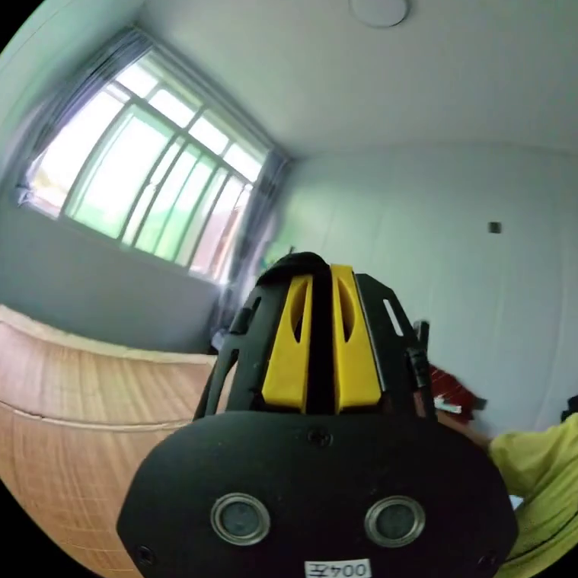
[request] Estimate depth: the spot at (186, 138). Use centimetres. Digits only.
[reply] 224.9
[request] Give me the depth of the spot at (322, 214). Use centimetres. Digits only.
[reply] 272.3
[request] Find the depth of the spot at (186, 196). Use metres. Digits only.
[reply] 2.536
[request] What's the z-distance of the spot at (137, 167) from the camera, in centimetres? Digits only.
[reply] 196.0
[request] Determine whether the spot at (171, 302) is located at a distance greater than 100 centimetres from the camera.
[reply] yes
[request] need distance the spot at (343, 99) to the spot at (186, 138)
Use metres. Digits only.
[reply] 2.038
